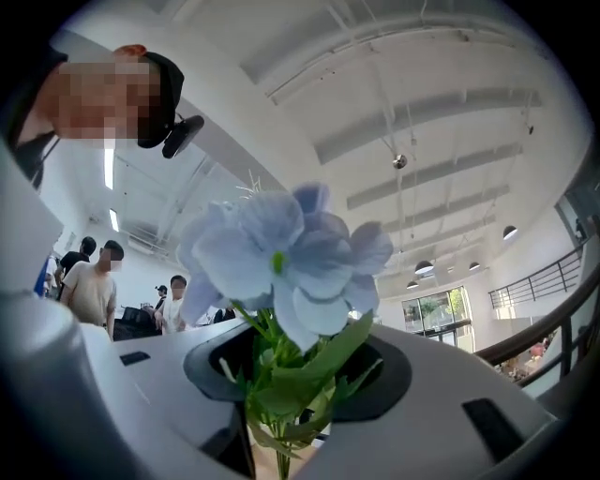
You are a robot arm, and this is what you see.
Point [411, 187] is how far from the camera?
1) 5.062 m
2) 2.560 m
2
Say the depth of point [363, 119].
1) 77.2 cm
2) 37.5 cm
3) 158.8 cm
3
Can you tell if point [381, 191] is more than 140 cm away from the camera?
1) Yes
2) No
1
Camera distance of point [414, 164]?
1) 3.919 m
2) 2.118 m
2
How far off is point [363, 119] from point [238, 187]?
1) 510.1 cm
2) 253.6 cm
2
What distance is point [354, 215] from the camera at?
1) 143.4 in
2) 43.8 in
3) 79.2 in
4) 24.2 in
1
